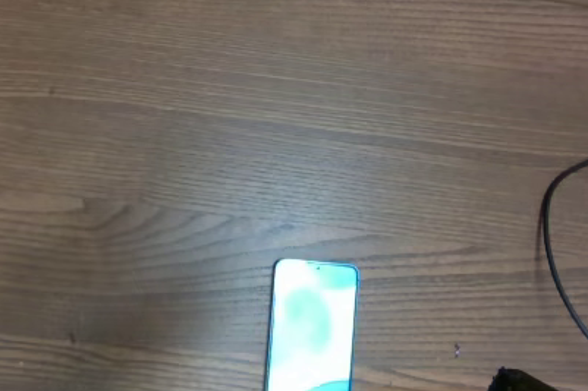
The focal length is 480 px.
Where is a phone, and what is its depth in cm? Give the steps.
Pixel: (315, 287)
Edges: (268, 349), (352, 355)
Apparent size = √((352 − 268)² + (355 − 349)²) = 84 px
Physical size ≈ 7.4 cm
Depth = focal length × physical size / apparent size = 480 × 7.4 / 84 = 42.3 cm
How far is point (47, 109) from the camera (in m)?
0.42
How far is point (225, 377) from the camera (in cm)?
41.6
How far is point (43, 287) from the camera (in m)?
0.41
